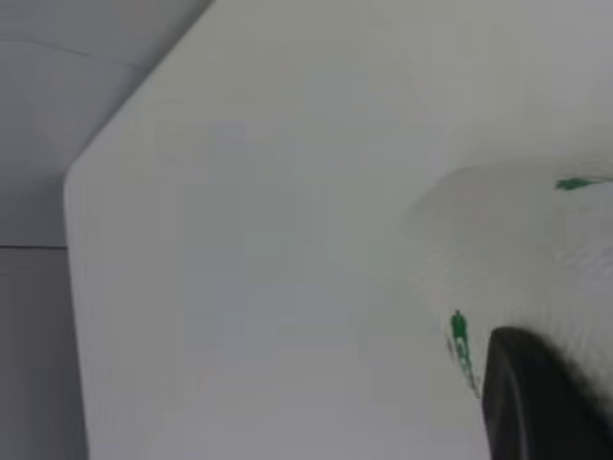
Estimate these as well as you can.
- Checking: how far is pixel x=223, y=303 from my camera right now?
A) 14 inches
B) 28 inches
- A)
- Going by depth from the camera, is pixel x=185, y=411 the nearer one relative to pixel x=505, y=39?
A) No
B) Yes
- A)
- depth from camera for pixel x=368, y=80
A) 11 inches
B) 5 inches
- A)
